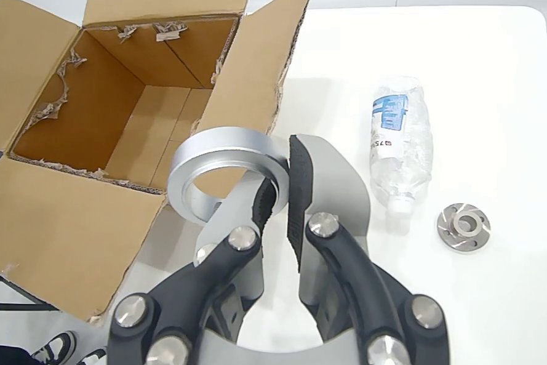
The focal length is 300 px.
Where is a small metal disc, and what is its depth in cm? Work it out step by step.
Location: (461, 228)
Edge pixels: (446, 244), (481, 210)
Size in pixels = √((481 - 446)² + (244 - 210)²) = 49 px
Real size ≈ 5.8 cm
Distance = focal length · real size / size in pixels = 300 · 5.8 / 49 = 35.5 cm
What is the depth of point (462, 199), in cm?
36.5
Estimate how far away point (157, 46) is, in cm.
46.2
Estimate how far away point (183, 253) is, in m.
0.446
